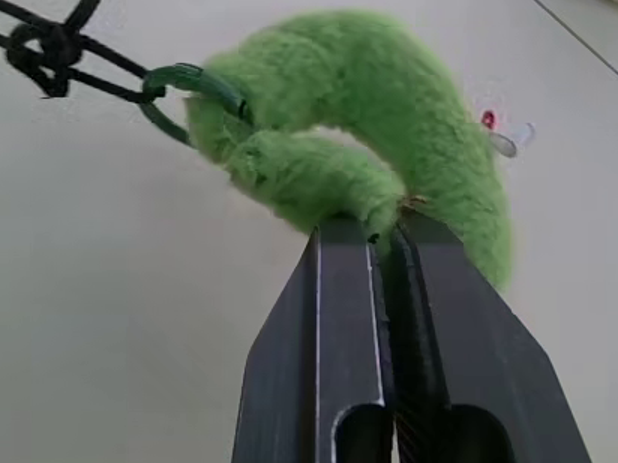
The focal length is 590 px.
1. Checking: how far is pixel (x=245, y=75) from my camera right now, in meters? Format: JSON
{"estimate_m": 0.102}
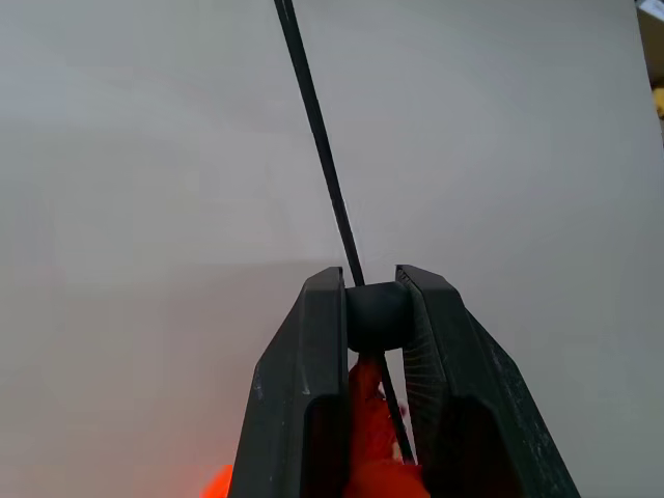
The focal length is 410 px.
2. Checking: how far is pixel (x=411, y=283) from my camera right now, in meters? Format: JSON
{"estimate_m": 0.090}
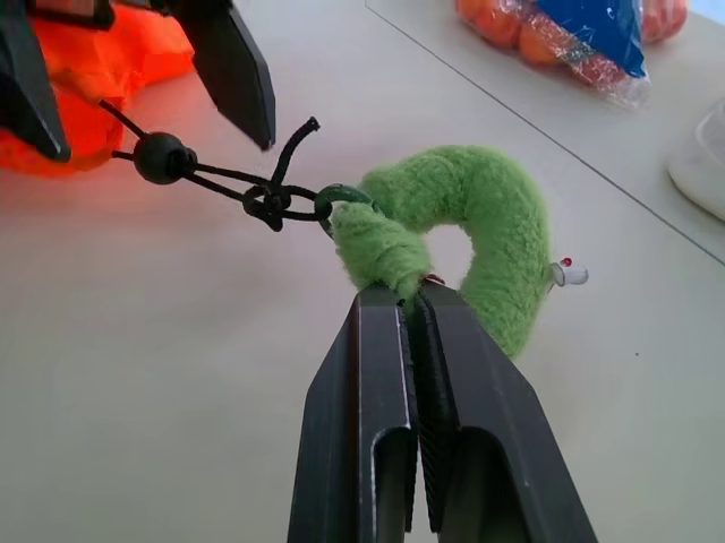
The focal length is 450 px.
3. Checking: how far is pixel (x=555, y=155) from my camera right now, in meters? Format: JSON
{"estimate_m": 0.284}
